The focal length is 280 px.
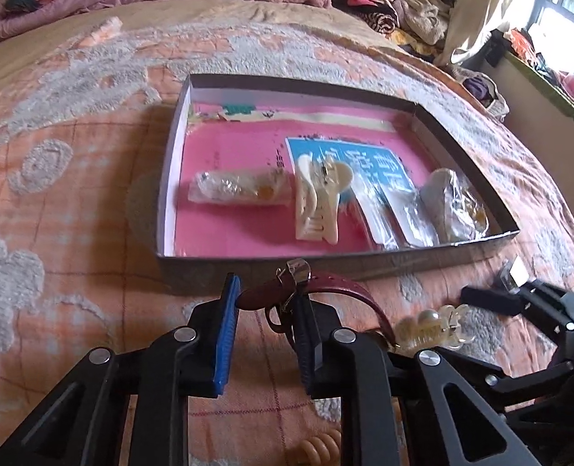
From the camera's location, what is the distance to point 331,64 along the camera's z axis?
18.13 inches

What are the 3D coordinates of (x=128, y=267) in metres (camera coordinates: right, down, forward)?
(-0.096, 0.022, 0.152)

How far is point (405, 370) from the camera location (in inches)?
2.85

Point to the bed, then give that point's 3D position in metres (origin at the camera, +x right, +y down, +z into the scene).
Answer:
[36,207], at (-0.200, -0.016, 0.158)

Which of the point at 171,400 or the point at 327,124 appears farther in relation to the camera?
the point at 327,124

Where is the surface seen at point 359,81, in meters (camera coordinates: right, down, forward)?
(0.131, -0.258, 0.425)

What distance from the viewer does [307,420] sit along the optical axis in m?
0.128

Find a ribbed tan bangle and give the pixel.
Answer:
(318, 447)

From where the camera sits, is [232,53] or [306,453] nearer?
[306,453]

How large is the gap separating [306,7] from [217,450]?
141.6 cm

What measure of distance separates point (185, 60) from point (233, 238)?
33.5 centimetres

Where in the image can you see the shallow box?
[355,264]

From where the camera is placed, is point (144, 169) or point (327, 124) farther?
point (327, 124)

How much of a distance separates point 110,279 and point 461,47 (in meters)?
1.908

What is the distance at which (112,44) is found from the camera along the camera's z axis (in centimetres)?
38.5

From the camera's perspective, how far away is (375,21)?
117.9 centimetres

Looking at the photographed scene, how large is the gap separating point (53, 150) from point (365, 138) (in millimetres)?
329

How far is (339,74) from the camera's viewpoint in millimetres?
423

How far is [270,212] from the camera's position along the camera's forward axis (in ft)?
0.654

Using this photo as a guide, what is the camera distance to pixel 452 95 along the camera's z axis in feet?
1.714
